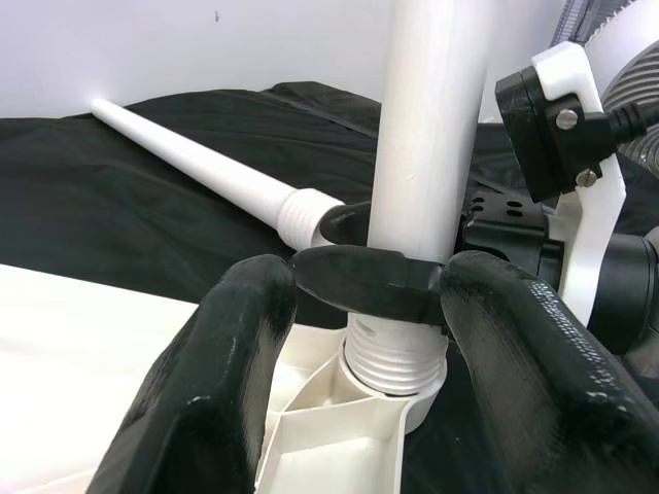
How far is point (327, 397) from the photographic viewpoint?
209mm

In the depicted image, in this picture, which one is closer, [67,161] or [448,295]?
[448,295]

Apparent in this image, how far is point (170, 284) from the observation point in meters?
0.30

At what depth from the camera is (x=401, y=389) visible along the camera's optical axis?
0.19 meters

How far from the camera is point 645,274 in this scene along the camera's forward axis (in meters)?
0.14

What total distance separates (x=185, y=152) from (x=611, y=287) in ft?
1.21

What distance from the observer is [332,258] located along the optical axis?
0.505 ft

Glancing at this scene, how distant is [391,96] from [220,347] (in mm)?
118

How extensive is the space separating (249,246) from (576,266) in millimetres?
247

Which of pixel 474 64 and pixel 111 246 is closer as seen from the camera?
pixel 474 64

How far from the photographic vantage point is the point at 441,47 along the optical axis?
0.14m

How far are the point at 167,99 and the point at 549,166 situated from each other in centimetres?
58.3

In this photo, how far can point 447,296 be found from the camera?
0.321 feet

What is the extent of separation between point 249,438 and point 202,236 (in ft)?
0.98

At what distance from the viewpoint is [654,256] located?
14.8 cm

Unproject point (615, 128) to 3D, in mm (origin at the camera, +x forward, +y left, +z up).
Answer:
(123, -86, 37)

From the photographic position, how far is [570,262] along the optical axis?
0.467 ft

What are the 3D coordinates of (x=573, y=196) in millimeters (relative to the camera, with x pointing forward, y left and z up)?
(137, -81, 19)

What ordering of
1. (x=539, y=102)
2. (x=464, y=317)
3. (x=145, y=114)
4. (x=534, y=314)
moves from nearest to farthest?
1. (x=534, y=314)
2. (x=464, y=317)
3. (x=539, y=102)
4. (x=145, y=114)

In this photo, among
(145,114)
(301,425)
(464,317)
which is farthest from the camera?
(145,114)

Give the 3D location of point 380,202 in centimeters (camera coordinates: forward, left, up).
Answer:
(16.5, -2.0, 1.9)

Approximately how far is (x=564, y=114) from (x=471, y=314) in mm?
79

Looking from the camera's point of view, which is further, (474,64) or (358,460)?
(358,460)
